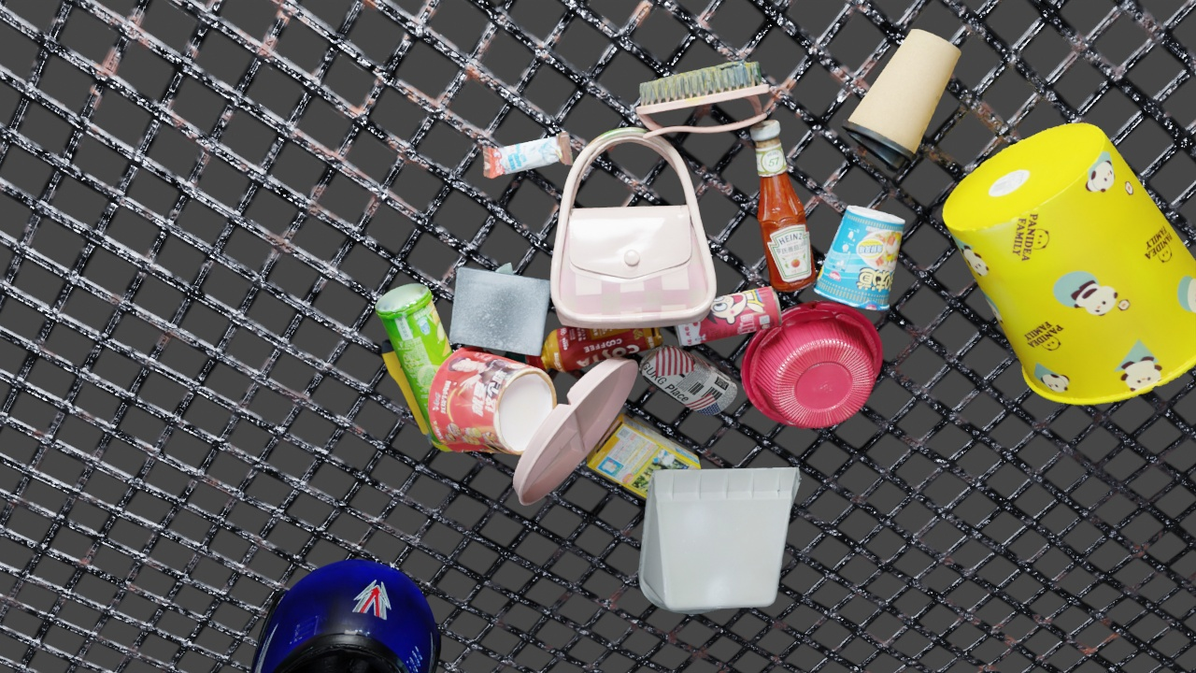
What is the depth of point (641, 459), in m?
1.193
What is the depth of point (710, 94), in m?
0.935
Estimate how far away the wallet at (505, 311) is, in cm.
107.5
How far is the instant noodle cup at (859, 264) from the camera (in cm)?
105.2
